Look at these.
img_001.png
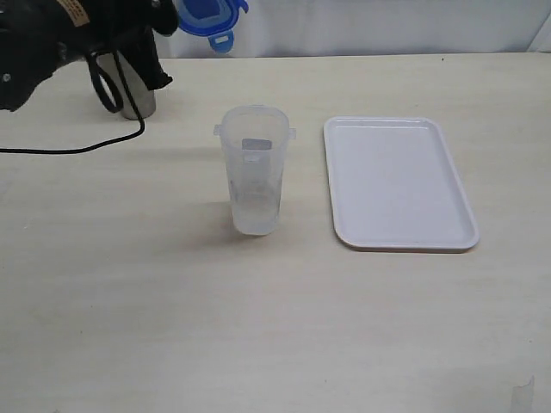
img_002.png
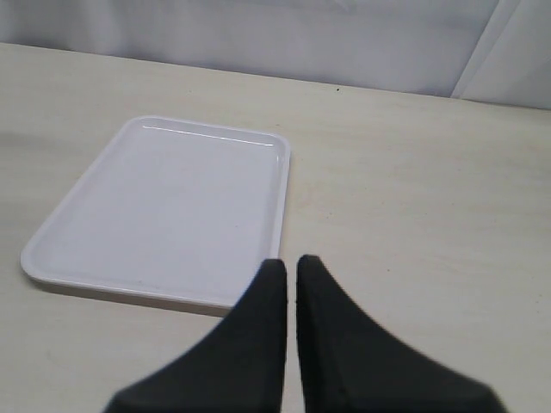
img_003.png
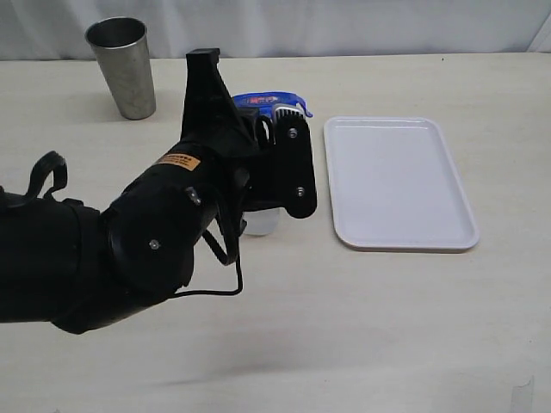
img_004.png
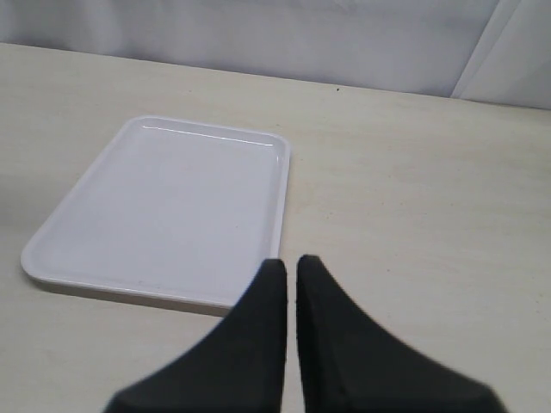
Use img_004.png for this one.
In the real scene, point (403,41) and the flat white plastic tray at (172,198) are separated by 43cm, point to point.
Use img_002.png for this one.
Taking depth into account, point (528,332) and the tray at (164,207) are 33cm apart.
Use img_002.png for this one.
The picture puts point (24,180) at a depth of 41cm.
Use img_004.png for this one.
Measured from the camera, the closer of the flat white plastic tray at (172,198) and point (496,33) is the flat white plastic tray at (172,198).
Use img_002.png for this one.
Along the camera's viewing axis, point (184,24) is 66cm out.
